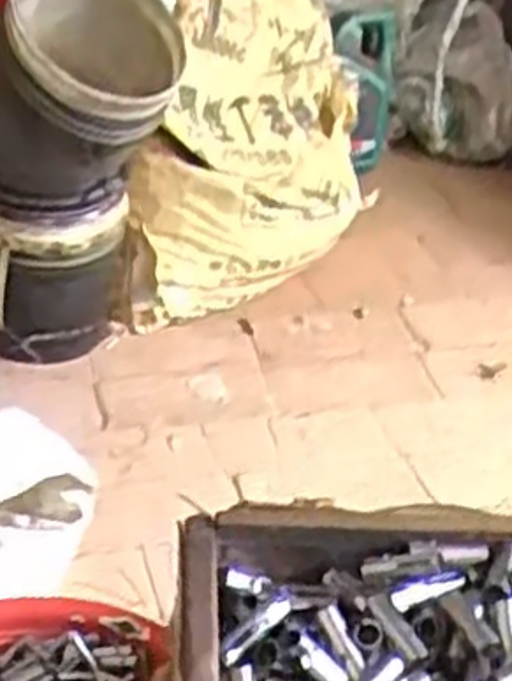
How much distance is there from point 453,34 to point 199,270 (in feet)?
3.221

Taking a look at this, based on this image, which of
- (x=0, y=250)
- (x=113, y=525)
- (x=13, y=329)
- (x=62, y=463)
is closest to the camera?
(x=62, y=463)

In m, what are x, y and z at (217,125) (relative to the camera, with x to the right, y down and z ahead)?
(-0.061, -0.330, 1.768)

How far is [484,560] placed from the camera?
50.7cm

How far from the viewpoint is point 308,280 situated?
71.49 inches

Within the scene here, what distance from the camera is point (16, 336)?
5.079 ft

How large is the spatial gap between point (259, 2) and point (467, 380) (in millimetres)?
692

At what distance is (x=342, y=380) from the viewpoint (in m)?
1.634

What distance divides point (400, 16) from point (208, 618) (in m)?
2.010

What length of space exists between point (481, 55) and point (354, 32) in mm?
310

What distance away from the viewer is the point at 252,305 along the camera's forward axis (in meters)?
1.776

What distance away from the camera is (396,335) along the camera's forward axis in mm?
1712

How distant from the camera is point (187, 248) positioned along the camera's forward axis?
1.654 m

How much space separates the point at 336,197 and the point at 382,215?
0.492 ft

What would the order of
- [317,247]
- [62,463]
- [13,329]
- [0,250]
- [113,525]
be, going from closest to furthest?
[62,463] → [113,525] → [0,250] → [13,329] → [317,247]

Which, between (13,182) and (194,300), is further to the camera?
(194,300)

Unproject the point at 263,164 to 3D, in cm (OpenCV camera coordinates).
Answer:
(1.0, -27.4, 179.0)

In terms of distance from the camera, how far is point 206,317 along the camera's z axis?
171.2cm

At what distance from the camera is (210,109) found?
176.3 cm

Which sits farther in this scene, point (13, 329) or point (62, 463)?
point (13, 329)

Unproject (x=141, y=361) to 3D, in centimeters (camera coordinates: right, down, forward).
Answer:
(-16.6, 3.2, 159.8)

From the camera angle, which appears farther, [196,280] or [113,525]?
[196,280]

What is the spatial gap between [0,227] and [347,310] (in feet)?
2.037
